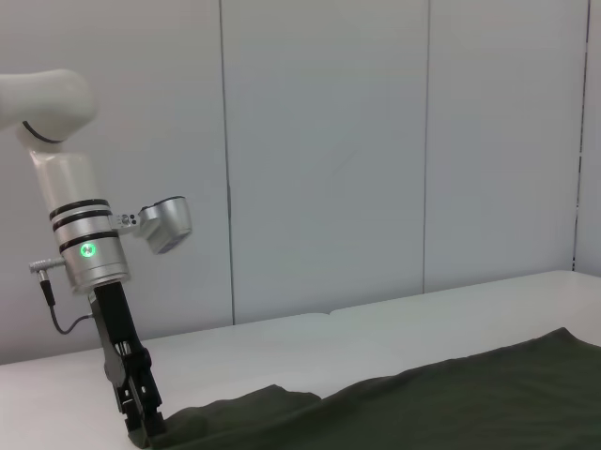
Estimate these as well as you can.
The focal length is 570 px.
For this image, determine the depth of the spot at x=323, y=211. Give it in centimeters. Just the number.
99.5
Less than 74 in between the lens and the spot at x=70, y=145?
Yes.
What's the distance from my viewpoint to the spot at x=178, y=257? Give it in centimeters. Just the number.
90.3
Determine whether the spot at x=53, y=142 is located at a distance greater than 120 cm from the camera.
No.
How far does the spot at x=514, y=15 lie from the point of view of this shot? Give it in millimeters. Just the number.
1087
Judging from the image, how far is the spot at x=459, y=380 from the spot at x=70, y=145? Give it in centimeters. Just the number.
60.8
